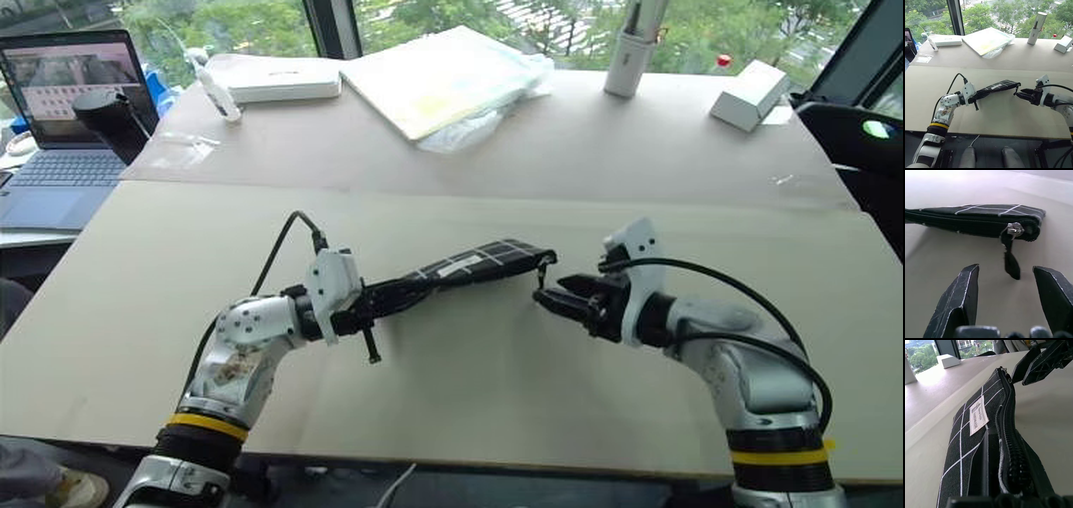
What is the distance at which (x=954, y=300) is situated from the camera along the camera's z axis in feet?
0.196

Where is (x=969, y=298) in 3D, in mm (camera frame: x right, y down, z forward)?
(-9, 21, 64)

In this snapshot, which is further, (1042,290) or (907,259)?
(907,259)

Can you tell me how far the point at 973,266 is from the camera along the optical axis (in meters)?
0.085

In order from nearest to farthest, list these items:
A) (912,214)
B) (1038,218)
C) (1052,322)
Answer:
(1052,322) < (1038,218) < (912,214)

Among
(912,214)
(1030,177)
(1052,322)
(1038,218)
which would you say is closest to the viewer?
(1052,322)

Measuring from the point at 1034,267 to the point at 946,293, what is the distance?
6.0cm

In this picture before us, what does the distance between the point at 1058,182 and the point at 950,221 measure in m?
0.195

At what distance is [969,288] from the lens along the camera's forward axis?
0.066m

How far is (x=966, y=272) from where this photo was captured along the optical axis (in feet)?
0.249

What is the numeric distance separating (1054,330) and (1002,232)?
66 mm

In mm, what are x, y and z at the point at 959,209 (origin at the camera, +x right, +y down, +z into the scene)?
(-29, -44, 138)

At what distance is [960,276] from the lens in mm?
72

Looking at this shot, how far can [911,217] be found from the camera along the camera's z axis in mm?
175

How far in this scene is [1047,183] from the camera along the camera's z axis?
230 millimetres

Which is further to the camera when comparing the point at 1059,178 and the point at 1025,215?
the point at 1059,178

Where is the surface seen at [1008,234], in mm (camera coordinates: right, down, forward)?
(14, -14, 96)

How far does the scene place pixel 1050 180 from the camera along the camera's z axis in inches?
9.09

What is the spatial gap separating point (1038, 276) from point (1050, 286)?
0.018 metres

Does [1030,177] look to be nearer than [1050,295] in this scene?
No

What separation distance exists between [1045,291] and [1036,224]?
47mm

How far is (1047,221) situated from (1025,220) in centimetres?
9.4

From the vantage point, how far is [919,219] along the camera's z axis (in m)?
0.170
